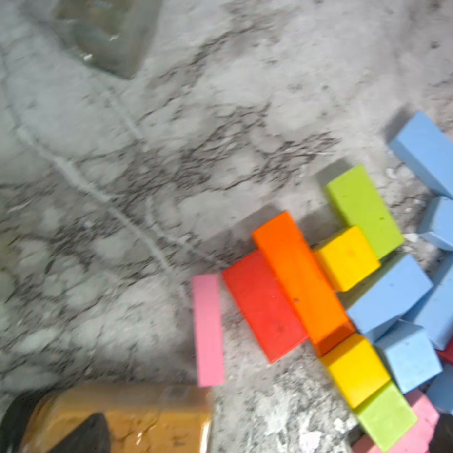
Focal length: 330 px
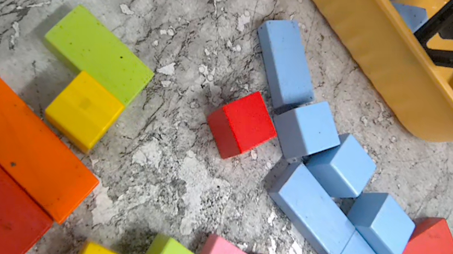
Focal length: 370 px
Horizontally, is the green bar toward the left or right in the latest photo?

Left.

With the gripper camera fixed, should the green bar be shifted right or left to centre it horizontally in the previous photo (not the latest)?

Left.

